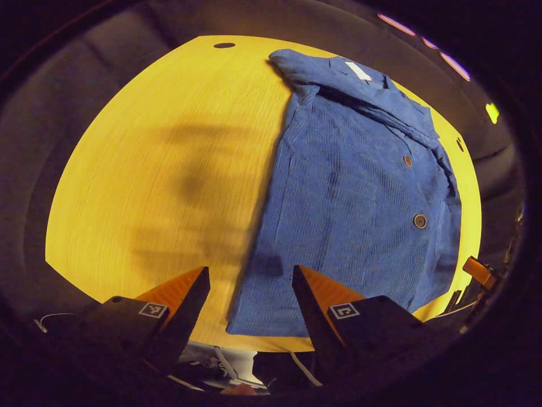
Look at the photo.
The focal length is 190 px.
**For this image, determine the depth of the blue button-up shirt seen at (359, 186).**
It's about 0.190 m away.

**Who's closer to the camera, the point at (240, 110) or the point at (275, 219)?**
The point at (275, 219), I think.

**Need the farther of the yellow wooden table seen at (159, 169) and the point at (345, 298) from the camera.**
The yellow wooden table seen at (159, 169) lies farther out.

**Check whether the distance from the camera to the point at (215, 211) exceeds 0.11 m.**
Yes.

